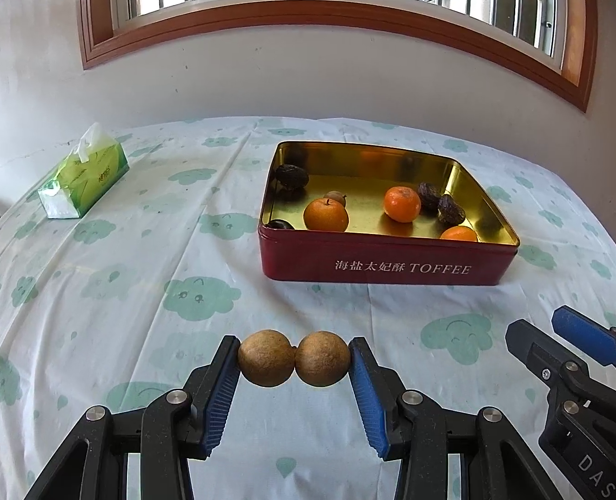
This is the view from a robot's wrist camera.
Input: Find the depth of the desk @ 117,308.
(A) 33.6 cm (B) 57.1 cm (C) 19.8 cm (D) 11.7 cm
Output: (C)
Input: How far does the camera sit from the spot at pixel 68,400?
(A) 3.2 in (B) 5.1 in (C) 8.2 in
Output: (B)
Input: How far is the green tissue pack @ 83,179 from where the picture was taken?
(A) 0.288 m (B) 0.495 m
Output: (A)
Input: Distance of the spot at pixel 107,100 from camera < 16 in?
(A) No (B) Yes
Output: (A)
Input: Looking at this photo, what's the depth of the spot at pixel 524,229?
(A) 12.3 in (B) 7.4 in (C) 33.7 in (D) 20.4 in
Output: (A)
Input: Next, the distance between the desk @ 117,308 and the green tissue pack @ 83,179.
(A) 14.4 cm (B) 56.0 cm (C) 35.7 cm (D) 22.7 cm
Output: (D)
